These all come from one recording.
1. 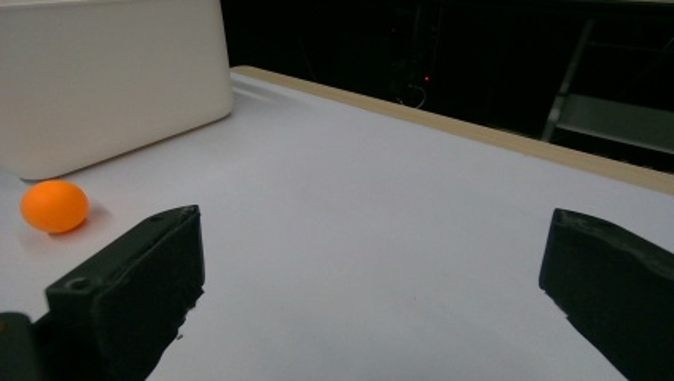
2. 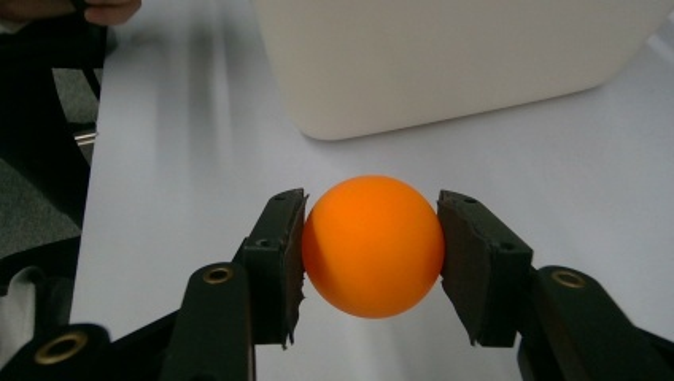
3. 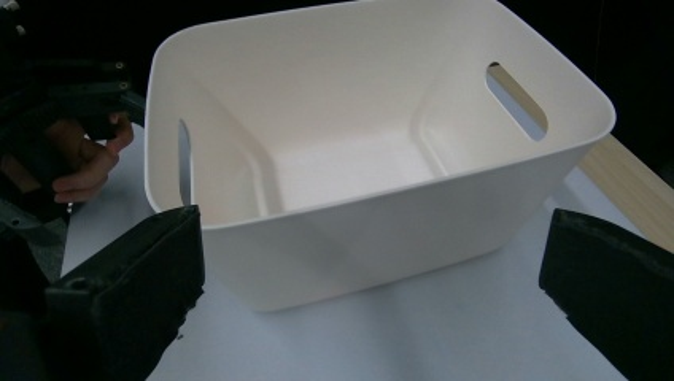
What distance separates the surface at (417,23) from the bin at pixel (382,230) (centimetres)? 20.1
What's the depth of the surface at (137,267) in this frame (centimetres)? 6.2
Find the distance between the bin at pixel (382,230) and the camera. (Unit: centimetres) 19.5
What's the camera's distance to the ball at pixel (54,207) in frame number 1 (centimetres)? 24.8
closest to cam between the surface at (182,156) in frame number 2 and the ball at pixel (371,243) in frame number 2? ball at pixel (371,243) in frame number 2
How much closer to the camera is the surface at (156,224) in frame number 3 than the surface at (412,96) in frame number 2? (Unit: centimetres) 13.2
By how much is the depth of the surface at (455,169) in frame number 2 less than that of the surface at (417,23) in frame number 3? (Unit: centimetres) 7.2
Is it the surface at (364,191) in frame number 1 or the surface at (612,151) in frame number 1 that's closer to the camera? surface at (364,191) in frame number 1
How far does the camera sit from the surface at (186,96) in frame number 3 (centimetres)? 26.2
